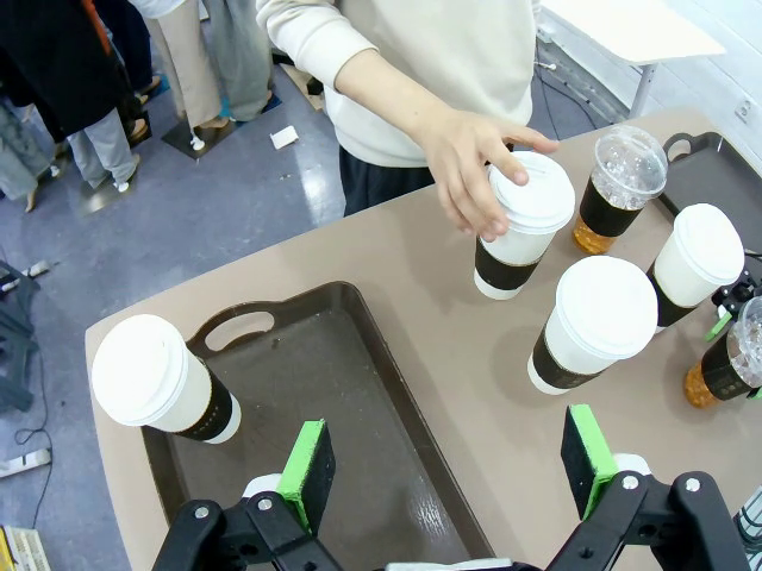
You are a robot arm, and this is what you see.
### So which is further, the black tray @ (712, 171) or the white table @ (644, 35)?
white table

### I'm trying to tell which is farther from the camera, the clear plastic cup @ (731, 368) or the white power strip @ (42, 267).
white power strip

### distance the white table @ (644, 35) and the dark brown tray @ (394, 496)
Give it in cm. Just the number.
121.3

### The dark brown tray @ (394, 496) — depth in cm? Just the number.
39.8

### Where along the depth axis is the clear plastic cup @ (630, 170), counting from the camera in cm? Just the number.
39.1

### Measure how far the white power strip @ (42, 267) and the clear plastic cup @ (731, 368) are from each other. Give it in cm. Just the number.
234.8

